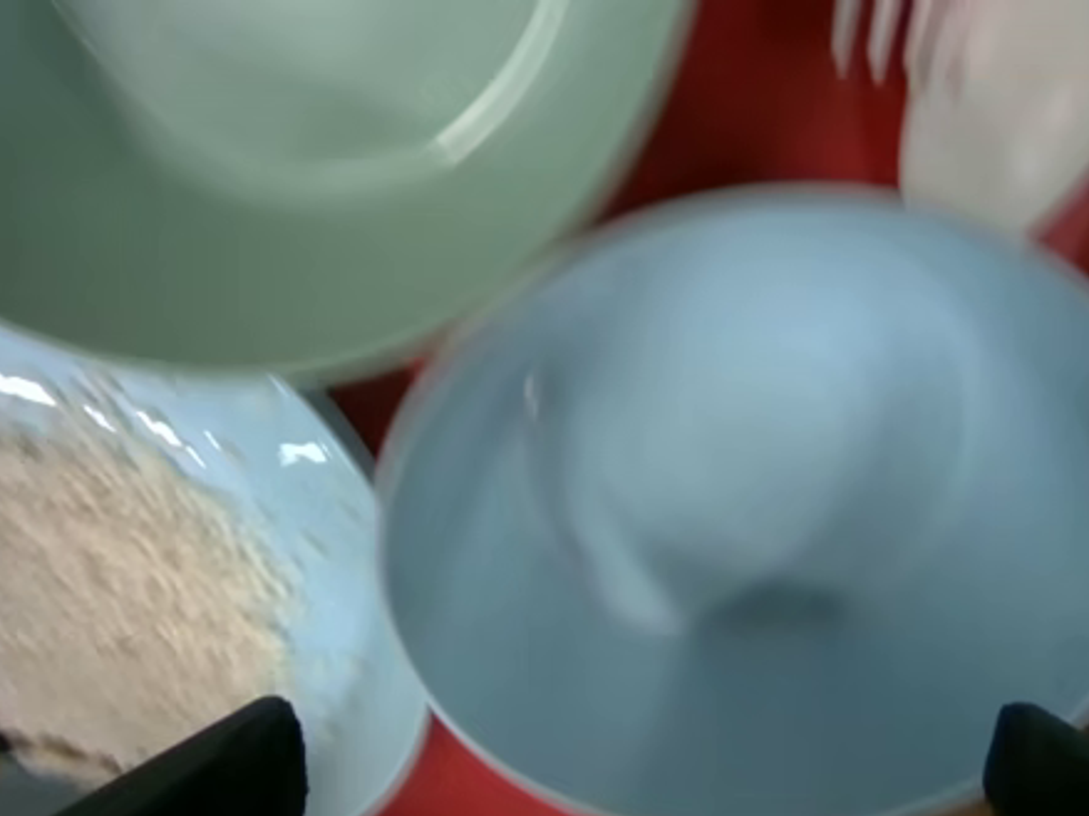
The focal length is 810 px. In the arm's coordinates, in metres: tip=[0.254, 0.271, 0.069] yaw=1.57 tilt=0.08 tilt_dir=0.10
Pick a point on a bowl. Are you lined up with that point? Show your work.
Bowl: pixel (782, 479)
Where the gripper would land: (644, 439)
Offset right in the picture: about 0.028 m
Offset up in the picture: about -0.009 m
Picture right, in the arm's axes = (cos(yaw), sin(yaw)) = (cos(1.57), sin(1.57)) = (0.001, 1.000)
Picture up, in the arm's axes = (-sin(yaw), cos(yaw)) = (-1.000, 0.001)
Move = offset right * picture right + offset up * picture up = 0.028 * (0.001, 1.000) + (-0.009) * (-1.000, 0.001) = (0.009, 0.028) m
Goal = tip + move = (0.254, 0.271) + (0.009, 0.028) = (0.263, 0.299) m
Length of the move = sqrt(0.009^2 + 0.028^2) = 0.029 m
Lined up (within 0.02 m)? 0.029 >= 0.02, so no
